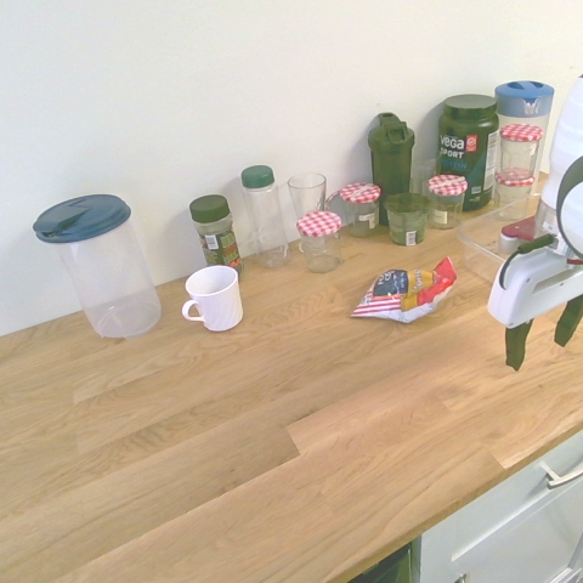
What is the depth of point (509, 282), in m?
0.501
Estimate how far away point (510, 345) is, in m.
0.594
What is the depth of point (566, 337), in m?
0.634
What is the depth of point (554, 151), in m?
0.472
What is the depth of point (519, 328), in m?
0.561
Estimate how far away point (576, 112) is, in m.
0.437
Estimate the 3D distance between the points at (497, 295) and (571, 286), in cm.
9.8
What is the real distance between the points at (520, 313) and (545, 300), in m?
0.038
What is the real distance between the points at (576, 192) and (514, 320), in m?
0.186
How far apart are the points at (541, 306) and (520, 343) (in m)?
0.059
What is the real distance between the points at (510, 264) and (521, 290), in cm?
3.2
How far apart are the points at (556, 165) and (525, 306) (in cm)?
14.8
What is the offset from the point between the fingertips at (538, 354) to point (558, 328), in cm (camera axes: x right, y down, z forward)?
3.0, -3.3, 1.0
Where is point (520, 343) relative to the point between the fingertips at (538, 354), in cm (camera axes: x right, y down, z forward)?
-4.5, -2.1, -5.9
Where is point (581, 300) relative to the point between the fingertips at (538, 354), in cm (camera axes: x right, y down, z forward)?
3.9, -7.1, -3.7
